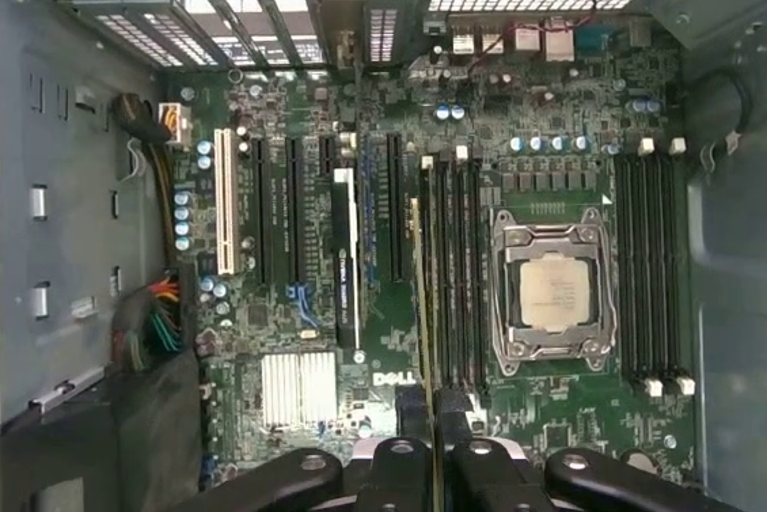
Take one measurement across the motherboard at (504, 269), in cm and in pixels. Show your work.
Physical span ≈ 30.4 cm
Edges: (198, 287), (684, 259)
Apparent span = √((684 - 198)² + (287 - 259)²) = 487 px
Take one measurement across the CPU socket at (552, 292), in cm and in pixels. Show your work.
Physical span ≈ 8.4 cm
Edges: (551, 225), (553, 359)
Apparent span = √((553 - 551)² + (359 - 225)²) = 134 px
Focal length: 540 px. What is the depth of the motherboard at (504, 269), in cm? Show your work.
Distance = focal length × physical span / apparent span = 540 × 30.4 / 487 = 33.7 cm
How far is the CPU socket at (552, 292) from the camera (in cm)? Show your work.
Distance = focal length × physical span / apparent span = 540 × 8.4 / 134 = 33.9 cm
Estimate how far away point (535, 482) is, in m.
0.104
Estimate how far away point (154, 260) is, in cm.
31.0
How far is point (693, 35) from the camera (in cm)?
28.3
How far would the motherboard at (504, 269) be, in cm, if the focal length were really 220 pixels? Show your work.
Distance = focal length × physical span / apparent span = 220 × 30.4 / 487 = 13.7 cm
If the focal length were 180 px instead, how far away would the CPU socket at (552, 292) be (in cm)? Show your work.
Distance = focal length × physical span / apparent span = 180 × 8.4 / 134 = 11.3 cm
